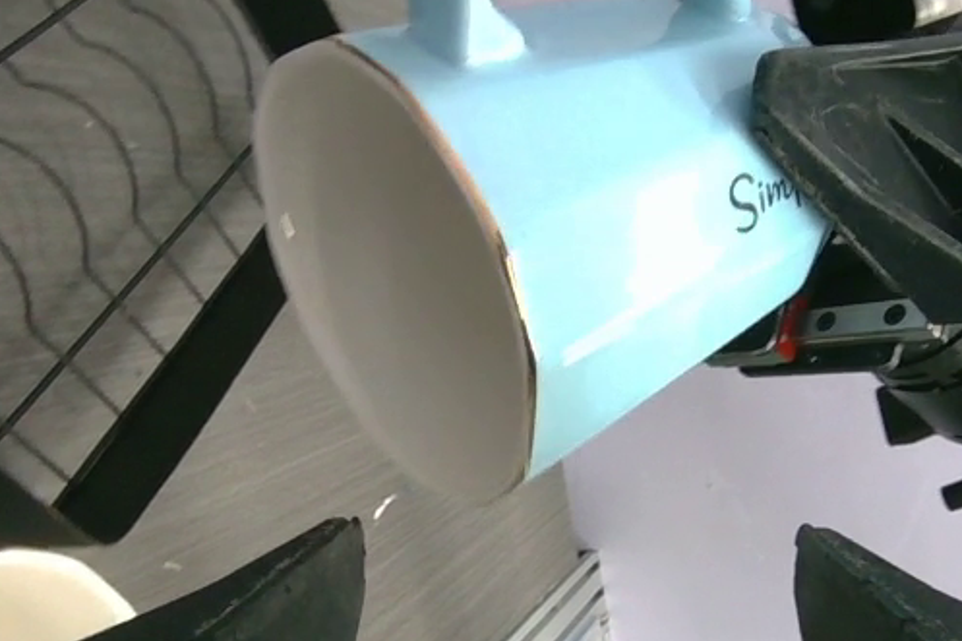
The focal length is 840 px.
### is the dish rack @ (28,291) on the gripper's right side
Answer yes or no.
no

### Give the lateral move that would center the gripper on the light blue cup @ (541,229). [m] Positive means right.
-0.005

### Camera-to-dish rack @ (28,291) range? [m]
0.317

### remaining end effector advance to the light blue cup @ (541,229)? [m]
0.017

